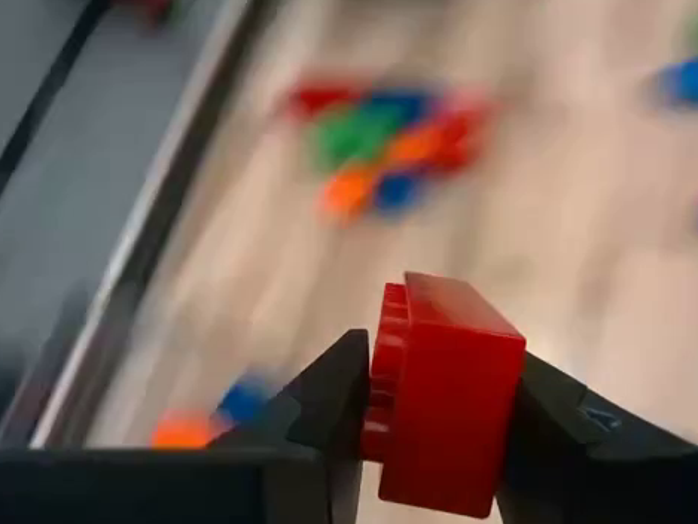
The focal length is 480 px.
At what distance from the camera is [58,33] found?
160.3 cm

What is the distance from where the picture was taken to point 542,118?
403mm

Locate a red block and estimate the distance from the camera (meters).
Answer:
(442,393), 0.078 meters

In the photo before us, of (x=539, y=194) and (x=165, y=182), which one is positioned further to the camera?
(x=165, y=182)

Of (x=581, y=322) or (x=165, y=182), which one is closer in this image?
(x=581, y=322)

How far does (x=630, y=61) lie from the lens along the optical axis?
1.328 ft

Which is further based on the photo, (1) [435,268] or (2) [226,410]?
(1) [435,268]

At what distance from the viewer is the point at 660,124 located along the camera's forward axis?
15.22 inches

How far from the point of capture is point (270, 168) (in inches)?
16.73

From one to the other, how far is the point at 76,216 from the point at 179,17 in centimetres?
70.6

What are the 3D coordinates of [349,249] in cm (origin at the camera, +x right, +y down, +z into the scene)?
(0.1, -1.0, 39.6)

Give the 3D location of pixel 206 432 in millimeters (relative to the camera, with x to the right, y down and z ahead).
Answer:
(-102, 122, 350)

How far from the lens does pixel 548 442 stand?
0.063 m

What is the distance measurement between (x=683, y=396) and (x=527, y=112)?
254 millimetres

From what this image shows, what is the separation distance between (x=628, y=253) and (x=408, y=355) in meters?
0.354

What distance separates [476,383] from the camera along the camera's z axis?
7.7cm

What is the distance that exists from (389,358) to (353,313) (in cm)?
29.7

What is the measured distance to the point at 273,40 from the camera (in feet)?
1.509
